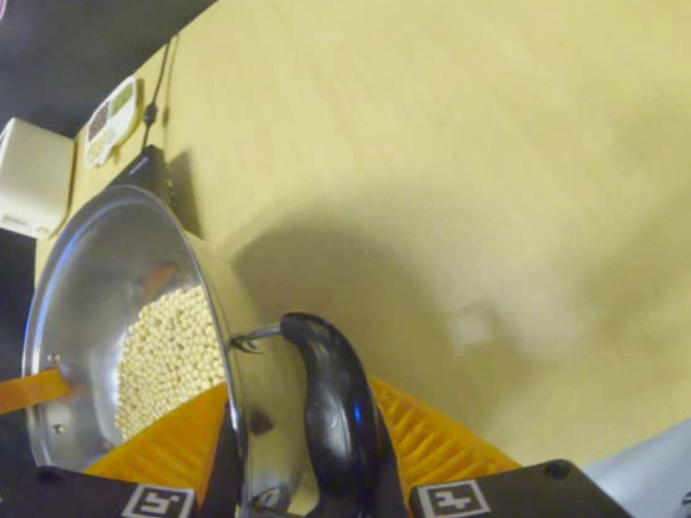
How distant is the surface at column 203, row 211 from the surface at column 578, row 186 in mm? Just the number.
371
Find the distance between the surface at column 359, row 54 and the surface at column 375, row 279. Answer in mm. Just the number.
262
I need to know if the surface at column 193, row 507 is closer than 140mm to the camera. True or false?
true
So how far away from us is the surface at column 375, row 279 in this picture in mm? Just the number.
309
